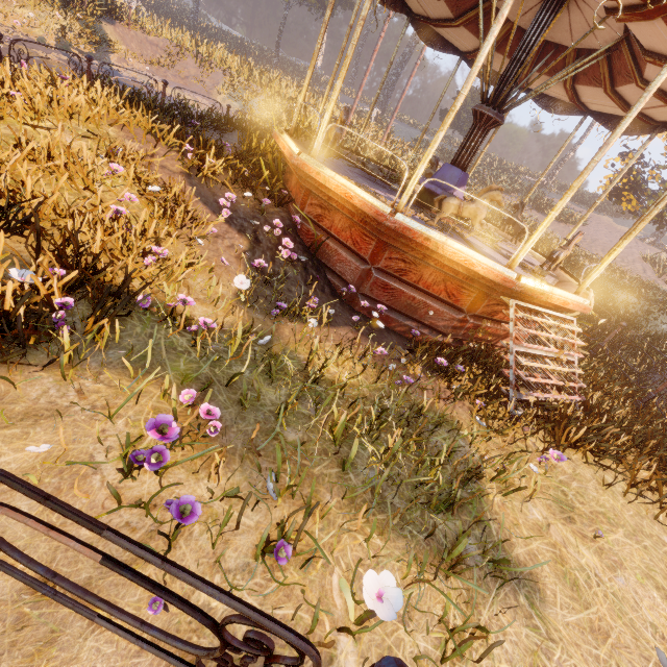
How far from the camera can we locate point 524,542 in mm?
2996

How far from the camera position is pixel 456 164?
7520mm

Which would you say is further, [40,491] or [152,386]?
[152,386]

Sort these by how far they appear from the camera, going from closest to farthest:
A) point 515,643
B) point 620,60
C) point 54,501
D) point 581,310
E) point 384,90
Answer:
point 54,501
point 515,643
point 581,310
point 620,60
point 384,90

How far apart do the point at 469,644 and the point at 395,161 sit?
18.7m

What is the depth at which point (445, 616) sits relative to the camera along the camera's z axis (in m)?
2.05

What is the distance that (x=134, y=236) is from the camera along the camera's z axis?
3748mm

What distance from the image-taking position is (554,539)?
324 centimetres

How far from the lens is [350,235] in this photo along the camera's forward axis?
5.66 m

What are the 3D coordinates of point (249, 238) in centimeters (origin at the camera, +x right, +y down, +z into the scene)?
(-139, -158, 554)

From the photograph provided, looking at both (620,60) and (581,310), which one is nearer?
(581,310)

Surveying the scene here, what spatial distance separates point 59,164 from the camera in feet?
13.4

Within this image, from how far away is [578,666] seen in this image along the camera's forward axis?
2.27 metres

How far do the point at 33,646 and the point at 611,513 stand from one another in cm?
508

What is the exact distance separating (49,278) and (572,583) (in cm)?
503

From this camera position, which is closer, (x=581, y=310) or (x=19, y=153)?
(x=19, y=153)

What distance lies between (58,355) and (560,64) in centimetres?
1071

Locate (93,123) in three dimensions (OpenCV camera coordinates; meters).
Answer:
(-3.56, -3.12, 4.95)

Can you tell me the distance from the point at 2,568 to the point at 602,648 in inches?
148

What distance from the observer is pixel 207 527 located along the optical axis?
2.02m

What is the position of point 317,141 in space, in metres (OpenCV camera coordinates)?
(-0.27, -3.18, 5.52)

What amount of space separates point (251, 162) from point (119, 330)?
18.9ft

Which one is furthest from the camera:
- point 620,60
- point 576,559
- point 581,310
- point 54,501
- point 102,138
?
point 620,60
